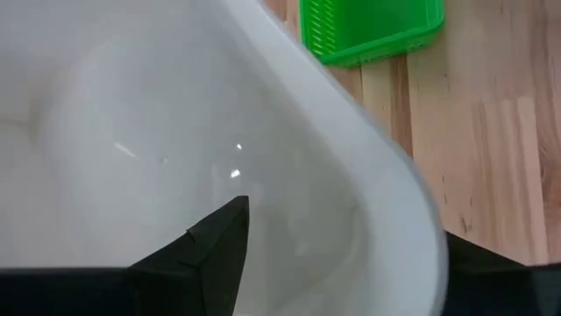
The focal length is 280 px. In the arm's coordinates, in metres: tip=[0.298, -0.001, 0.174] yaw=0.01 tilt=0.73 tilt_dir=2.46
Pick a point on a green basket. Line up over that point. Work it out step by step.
Green basket: at (357, 31)
Where the gripper would land: (408, 195)
Error right in the image ≈ -0.041 m
Error up in the image ≈ 0.171 m
Image right, in the arm's axes = (cos(yaw), sin(yaw)) = (cos(0.01), sin(0.01)) = (1.000, 0.010)
Image up, in the arm's axes = (-sin(yaw), cos(yaw)) = (-0.010, 1.000)
Move = error right · image right + error up · image up = -0.041 · (1.000, 0.010) + 0.171 · (-0.010, 1.000) = (-0.043, 0.171) m
New position = tip + move = (0.298, -0.001) + (-0.043, 0.171) = (0.255, 0.170) m
Length of the move = √((-0.043)² + 0.171²) = 0.176 m
Lined up before moving (within 0.02 m)? 0.176 ≥ 0.02, so no
